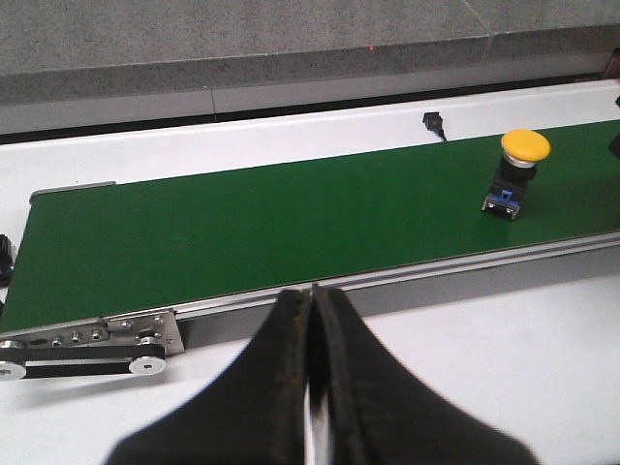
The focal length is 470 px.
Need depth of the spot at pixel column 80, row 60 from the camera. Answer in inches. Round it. 22
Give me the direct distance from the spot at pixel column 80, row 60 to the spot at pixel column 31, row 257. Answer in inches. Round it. 11
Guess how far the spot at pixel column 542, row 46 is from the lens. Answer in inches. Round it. 26
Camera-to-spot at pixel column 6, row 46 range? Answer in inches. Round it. 23
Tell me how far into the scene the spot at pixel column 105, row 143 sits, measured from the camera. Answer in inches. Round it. 24
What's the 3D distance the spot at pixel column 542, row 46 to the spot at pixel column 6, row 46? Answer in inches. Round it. 27
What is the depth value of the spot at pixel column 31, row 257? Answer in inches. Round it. 16
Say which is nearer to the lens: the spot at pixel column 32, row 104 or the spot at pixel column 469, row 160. spot at pixel column 469, row 160
